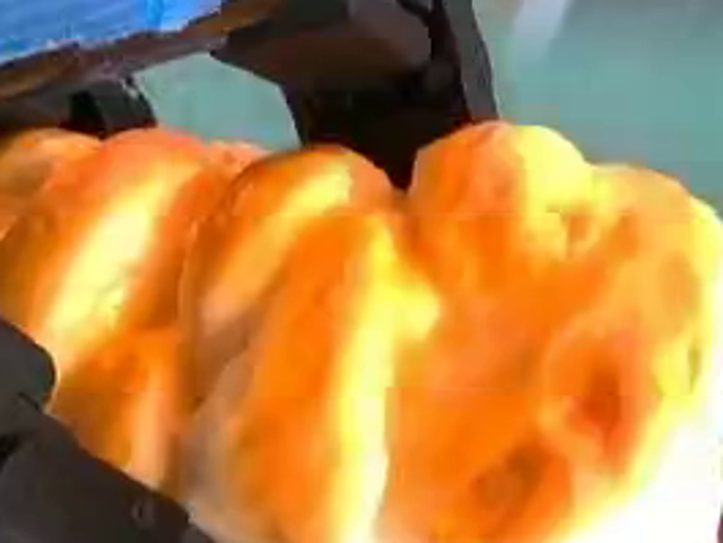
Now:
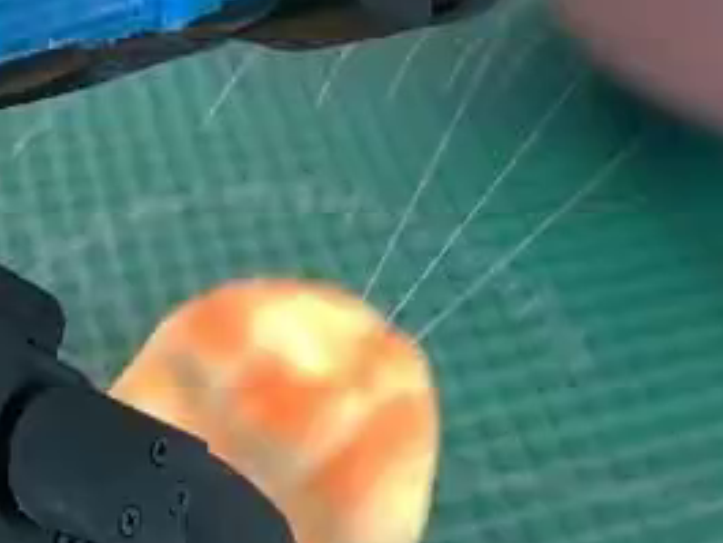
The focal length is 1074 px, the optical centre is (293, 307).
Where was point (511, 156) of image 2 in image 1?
out of view
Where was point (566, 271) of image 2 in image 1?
out of view
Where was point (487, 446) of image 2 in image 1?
out of view
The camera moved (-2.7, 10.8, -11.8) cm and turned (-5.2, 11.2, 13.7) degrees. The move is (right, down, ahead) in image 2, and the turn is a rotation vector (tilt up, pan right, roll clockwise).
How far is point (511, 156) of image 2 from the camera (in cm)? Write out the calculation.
Match in image 1: out of view, so can't triangulate
Estimated depth ≈ 33.4 cm
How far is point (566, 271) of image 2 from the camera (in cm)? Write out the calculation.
Match in image 1: out of view, so can't triangulate
Estimated depth ≈ 30.9 cm
